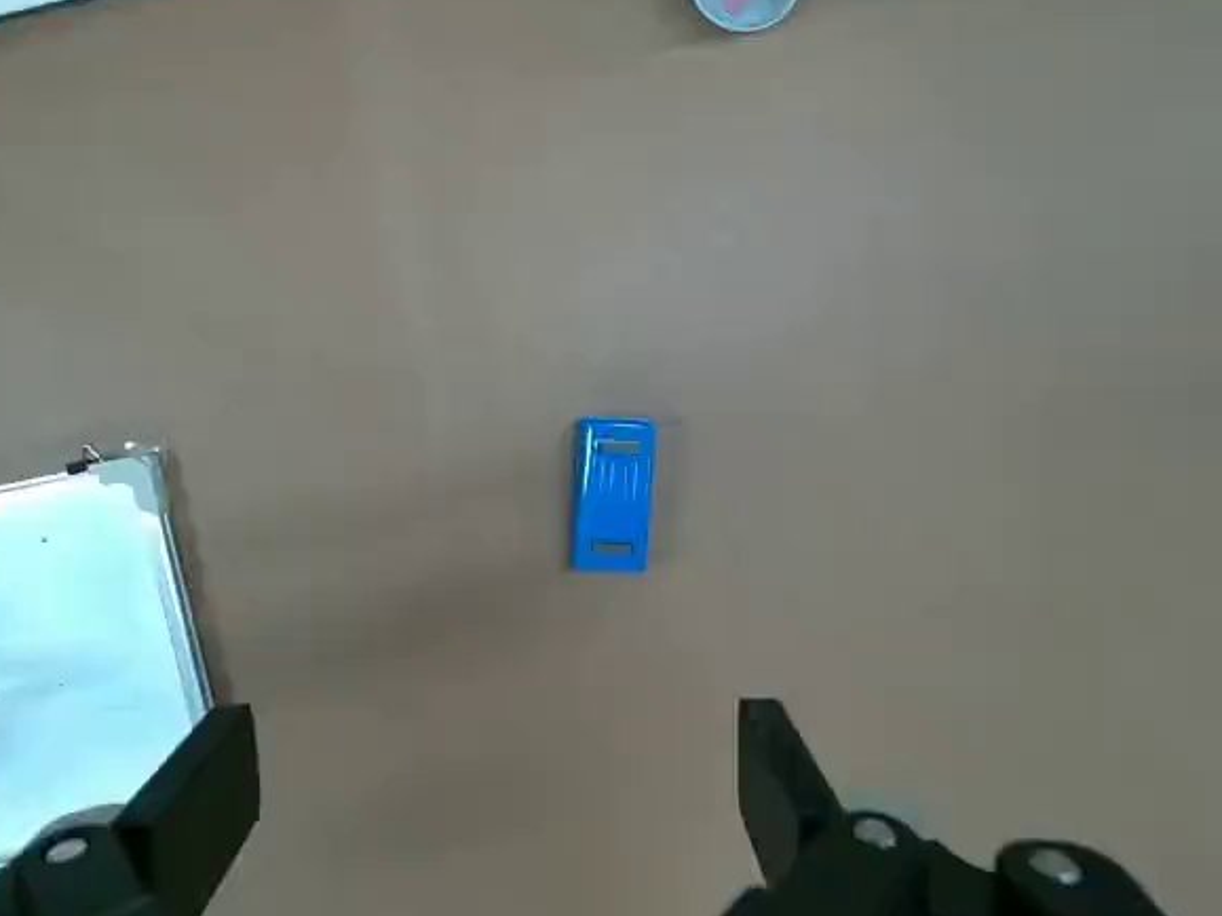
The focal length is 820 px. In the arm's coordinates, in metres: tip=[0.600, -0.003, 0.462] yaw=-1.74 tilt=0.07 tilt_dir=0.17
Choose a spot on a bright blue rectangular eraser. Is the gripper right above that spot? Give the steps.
Bright blue rectangular eraser: pixel (615, 448)
Going straight down, the gripper lands at: (555, 464)
Gap right in the picture ≈ 0.042 m
Gap up in the picture ≈ 0.014 m
Picture right, in the arm's axes = (cos(yaw), sin(yaw)) = (cos(-1.74), sin(-1.74)) = (-0.168, -0.986)
Picture up, in the arm's axes = (-sin(yaw), cos(yaw)) = (0.986, -0.168)
Move = gap right × picture right + gap up × picture up = 0.042 × (-0.168, -0.986) + 0.014 × (0.986, -0.168) = (0.007, -0.044) m
Target = tip + move = (0.600, -0.003) + (0.007, -0.044) = (0.607, -0.047) m
Distance to move = √(0.007² + (-0.044)²) = 0.045 m
Lined up (within 0.02 m)? 0.045 ≥ 0.02, so no
